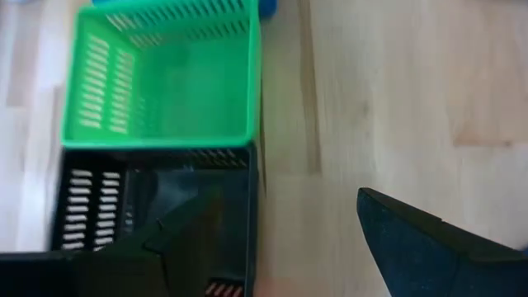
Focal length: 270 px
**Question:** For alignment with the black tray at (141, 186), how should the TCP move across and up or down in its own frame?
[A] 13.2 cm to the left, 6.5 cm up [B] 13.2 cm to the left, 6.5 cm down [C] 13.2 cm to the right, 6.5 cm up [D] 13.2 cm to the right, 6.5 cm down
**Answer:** B

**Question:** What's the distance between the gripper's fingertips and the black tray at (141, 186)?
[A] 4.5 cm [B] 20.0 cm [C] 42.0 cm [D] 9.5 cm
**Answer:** B

